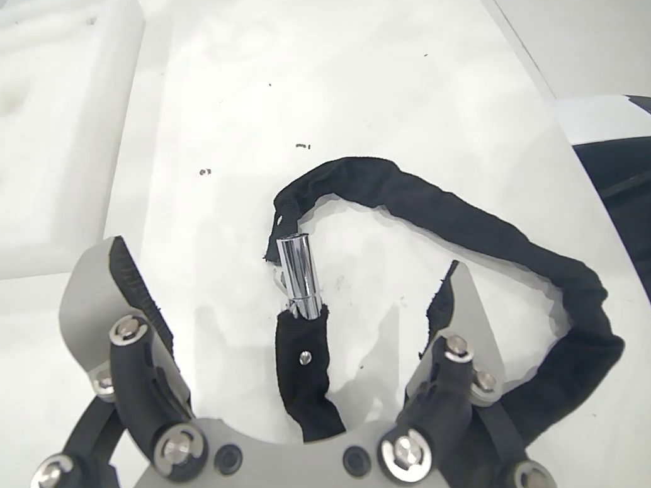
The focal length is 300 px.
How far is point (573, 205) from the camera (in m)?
0.202
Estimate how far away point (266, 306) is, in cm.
19.4
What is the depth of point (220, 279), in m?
0.203
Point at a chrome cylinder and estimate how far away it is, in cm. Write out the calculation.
Location: (300, 274)
Edges: (291, 236), (308, 319)
Size in the image = √((308 − 291)² + (319 − 236)²) = 85 px
Actual size ≈ 4.6 cm
Depth = focal length × actual size ÷ size in the image = 300 × 4.6 ÷ 85 = 16.2 cm
